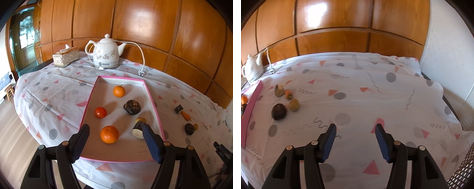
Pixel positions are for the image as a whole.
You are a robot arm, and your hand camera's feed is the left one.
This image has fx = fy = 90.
[INFO] the pink-rimmed tray near (155,110) distance from viewpoint: 23 cm
[INFO] the tomato near (100,112) real width: 3 cm
[INFO] distance from camera to the tomato near (100,112): 22 cm
